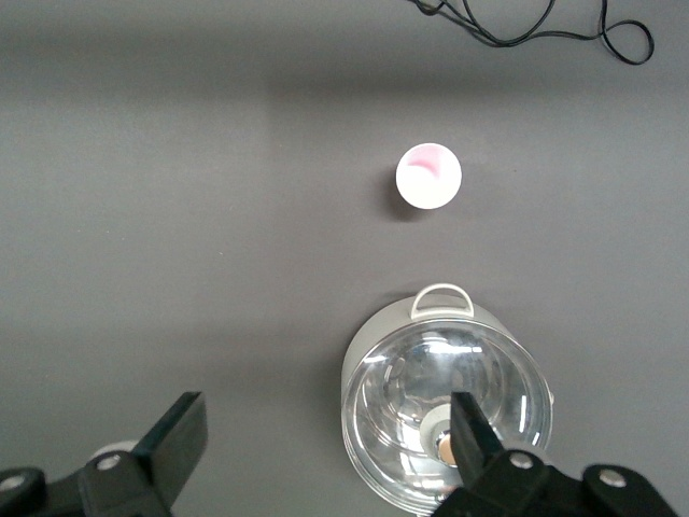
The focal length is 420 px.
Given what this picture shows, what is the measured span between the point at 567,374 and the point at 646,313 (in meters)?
0.140

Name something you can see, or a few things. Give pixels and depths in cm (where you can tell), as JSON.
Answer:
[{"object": "pink cup", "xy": [430, 177], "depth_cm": 57.2}, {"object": "black cable", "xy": [504, 43]}, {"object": "grey pot", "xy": [443, 404]}]

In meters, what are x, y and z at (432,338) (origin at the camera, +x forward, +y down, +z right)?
(0.572, 0.108, 0.116)

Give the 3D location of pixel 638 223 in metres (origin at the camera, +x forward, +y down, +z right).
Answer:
(0.576, -0.051, 0.407)

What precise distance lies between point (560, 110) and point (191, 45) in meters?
0.506

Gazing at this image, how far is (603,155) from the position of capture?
1.857ft

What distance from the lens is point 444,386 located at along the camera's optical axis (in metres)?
0.586

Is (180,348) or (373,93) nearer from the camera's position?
(373,93)

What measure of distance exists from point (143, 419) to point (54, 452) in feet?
0.493

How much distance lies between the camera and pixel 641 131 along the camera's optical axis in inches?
22.11

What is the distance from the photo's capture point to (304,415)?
617 mm

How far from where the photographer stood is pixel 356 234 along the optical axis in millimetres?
583

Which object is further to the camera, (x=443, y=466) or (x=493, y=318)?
(x=493, y=318)

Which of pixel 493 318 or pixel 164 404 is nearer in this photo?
pixel 493 318

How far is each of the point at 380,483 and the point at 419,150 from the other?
400 mm

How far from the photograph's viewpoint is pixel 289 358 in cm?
60.6

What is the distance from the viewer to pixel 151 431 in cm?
12.4

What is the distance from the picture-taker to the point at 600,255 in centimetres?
58.2
